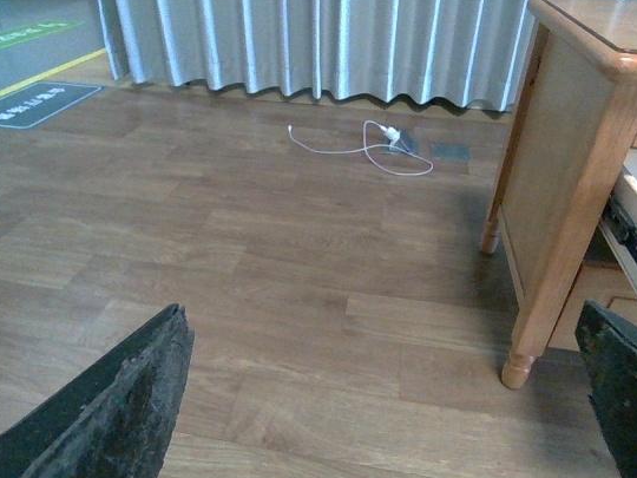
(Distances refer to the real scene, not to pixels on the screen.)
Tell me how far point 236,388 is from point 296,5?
53.17 inches

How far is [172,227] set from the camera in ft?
3.57

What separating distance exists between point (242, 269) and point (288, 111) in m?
0.89

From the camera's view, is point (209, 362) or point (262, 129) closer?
point (209, 362)

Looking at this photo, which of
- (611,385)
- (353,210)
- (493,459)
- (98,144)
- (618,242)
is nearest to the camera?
(611,385)

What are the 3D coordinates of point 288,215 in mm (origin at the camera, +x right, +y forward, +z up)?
(-72, 1141, 57)

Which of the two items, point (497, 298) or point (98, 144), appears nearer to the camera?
point (497, 298)

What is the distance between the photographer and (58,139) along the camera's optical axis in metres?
1.45

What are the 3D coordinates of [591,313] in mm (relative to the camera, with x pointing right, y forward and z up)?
(55, 93, -15)

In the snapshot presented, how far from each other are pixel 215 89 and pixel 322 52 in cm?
44.6

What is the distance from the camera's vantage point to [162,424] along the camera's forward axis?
3.51 inches

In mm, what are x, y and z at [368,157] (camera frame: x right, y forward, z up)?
(151, 1409, 245)

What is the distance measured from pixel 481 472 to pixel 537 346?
0.19 m

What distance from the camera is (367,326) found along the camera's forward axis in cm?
85.1

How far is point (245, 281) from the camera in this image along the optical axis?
947mm

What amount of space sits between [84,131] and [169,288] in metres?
0.86

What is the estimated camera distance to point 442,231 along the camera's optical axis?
1102 millimetres

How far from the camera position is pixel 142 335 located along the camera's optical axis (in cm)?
8.5

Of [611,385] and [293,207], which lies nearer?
[611,385]

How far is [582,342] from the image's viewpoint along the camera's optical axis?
0.10m

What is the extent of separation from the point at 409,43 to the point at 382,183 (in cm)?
67.7

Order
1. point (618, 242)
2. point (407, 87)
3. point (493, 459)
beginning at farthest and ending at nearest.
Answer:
point (407, 87) → point (493, 459) → point (618, 242)

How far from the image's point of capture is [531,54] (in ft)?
2.44
